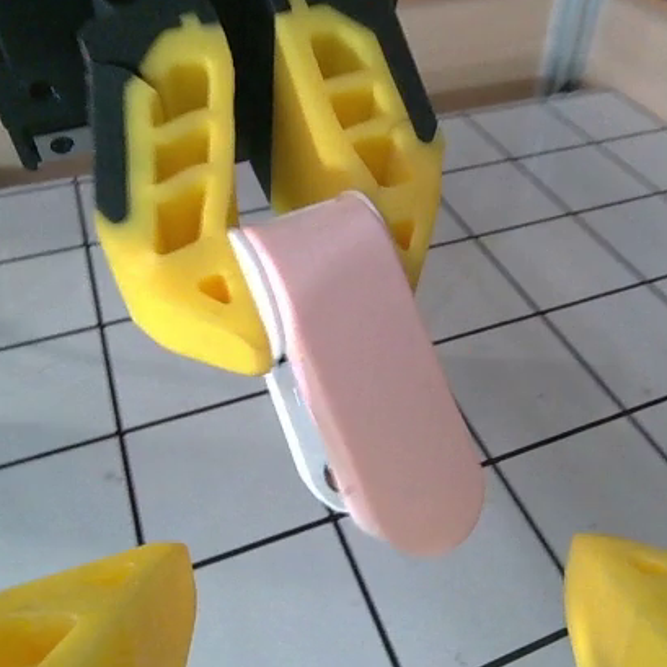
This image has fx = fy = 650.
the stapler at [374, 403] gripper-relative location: 0 mm to the left / 15 mm up / 22 mm forward
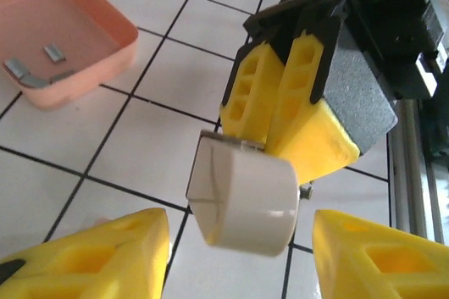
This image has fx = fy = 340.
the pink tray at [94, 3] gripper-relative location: 170 mm to the left / 3 mm up / 336 mm forward
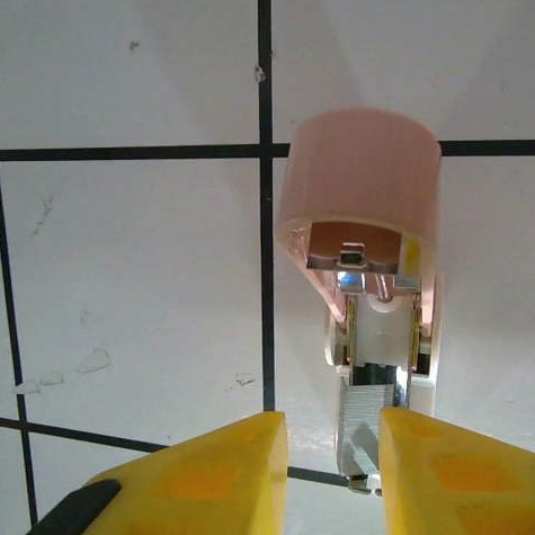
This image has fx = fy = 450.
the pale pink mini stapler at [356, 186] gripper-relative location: 2 mm to the right / 58 mm up / 17 mm back
